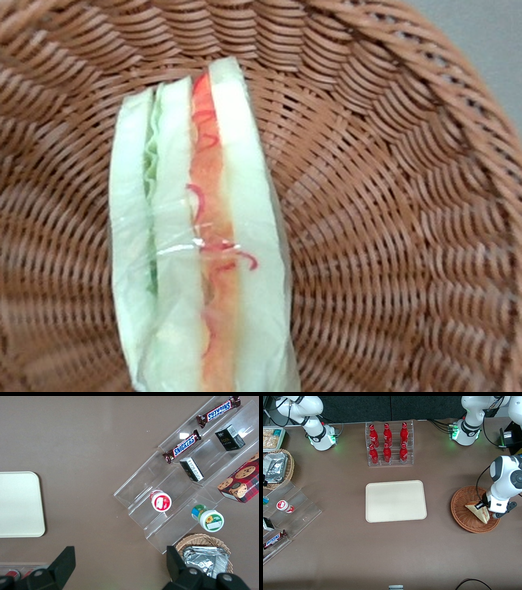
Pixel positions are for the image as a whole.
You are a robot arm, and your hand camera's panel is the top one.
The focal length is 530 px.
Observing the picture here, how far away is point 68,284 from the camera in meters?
0.260

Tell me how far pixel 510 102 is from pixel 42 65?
0.217 m

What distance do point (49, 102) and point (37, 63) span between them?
24mm

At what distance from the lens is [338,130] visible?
24.9 cm

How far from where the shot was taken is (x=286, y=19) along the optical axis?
21.6cm

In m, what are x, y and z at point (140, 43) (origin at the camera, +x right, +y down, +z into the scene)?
(-0.052, -0.066, 0.233)

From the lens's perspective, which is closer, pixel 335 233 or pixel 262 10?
pixel 262 10

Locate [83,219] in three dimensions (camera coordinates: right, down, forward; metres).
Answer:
(-0.087, 0.012, 0.259)

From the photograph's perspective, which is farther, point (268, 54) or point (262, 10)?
point (268, 54)

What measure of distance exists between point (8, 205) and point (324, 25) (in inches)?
6.70

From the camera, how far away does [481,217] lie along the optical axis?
223mm

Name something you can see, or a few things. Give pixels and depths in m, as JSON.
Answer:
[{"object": "woven bowl", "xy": [410, 231], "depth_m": 0.258}, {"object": "sandwich", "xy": [197, 300], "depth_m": 0.151}]

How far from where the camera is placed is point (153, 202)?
0.560 ft

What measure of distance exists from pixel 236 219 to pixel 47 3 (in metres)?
0.114

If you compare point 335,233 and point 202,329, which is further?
point 335,233

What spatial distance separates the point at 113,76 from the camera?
0.816 feet

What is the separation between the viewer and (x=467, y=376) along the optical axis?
0.236 metres

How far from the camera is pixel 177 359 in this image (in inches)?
5.51
